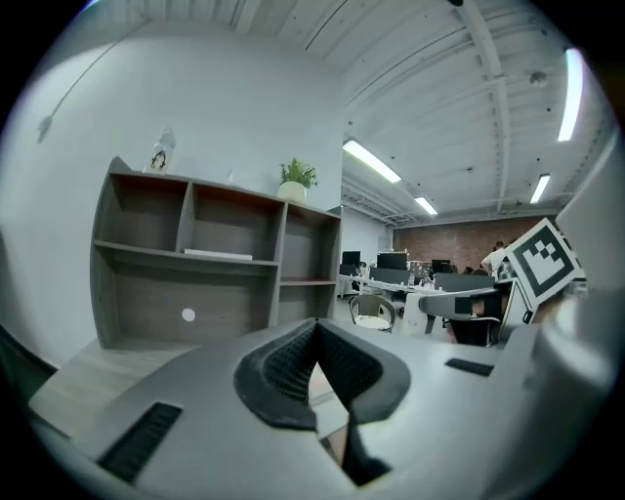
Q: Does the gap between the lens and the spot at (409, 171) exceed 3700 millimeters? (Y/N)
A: N
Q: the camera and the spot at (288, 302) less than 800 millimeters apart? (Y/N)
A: Y
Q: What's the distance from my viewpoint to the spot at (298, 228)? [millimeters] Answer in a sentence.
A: In this image, the depth of the spot at (298, 228) is roughly 623 millimeters.
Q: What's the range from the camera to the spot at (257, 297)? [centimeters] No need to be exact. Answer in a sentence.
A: Measured from the camera, the spot at (257, 297) is 53 centimeters away.
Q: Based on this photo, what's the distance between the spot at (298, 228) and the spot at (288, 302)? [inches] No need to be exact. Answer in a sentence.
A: The Euclidean distance from the spot at (298, 228) to the spot at (288, 302) measures 13 inches.
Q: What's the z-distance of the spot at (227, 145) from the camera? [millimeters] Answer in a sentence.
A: In this image, the depth of the spot at (227, 145) is roughly 466 millimeters.
